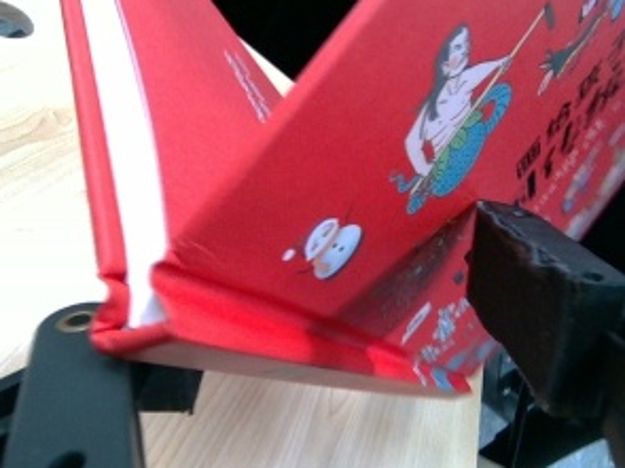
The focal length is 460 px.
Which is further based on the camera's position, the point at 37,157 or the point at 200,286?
the point at 37,157

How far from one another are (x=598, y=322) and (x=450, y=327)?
9.9 centimetres

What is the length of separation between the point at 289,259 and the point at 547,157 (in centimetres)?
11.0

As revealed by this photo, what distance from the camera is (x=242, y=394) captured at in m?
0.28

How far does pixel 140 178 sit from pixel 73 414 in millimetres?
34

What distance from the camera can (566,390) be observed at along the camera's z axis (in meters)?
0.08

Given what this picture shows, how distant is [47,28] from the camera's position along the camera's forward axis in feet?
1.26

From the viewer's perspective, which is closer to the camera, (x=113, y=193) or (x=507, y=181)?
(x=113, y=193)

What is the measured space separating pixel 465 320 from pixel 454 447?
0.23 m

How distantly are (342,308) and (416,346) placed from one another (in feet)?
0.24

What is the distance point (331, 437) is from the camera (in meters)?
0.30

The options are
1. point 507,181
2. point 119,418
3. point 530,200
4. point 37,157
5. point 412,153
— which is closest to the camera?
point 119,418

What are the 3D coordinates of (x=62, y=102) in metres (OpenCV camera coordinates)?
(-0.192, -0.101, 0.345)

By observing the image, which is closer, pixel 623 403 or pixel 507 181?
pixel 623 403

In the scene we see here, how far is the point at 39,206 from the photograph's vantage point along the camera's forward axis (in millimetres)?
283

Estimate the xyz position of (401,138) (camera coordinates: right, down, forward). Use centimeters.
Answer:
(1.5, -1.6, 8.0)

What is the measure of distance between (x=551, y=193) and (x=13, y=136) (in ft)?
1.06

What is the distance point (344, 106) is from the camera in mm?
67

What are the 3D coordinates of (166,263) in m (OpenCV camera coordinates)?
(-0.020, 0.004, 0.063)

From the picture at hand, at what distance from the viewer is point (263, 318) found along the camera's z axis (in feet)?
0.29

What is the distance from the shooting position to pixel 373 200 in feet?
0.27

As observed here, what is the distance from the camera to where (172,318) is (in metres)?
0.06

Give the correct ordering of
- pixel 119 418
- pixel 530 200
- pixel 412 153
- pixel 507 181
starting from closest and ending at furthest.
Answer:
pixel 119 418 < pixel 412 153 < pixel 507 181 < pixel 530 200
